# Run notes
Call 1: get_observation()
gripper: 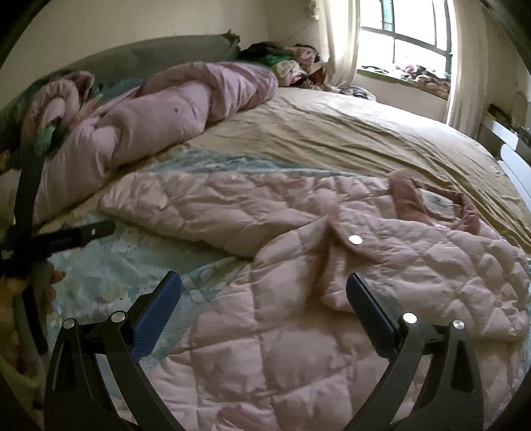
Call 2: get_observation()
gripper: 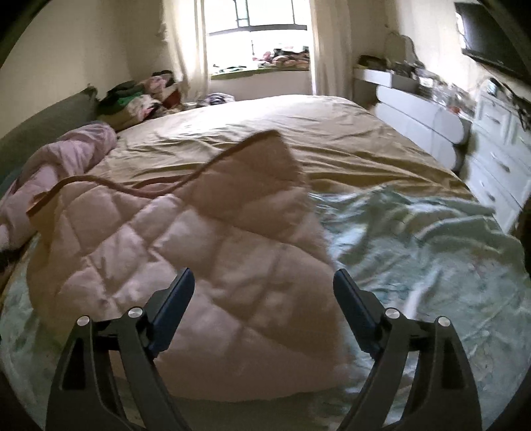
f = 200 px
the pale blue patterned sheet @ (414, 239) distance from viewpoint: 10 inches
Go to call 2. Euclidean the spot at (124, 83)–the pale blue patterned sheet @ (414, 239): 91 inches
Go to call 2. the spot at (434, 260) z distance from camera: 9 inches
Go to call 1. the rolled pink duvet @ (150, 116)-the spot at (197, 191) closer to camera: The spot at (197, 191)
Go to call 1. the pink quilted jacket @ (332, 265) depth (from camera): 8 inches
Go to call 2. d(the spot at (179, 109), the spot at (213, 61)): 46 inches
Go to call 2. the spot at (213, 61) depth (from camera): 87 inches
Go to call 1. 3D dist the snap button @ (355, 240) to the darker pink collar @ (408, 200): 7 inches
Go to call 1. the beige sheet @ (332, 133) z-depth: 24 inches
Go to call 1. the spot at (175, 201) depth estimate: 14 inches
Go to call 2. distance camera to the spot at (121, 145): 37 inches
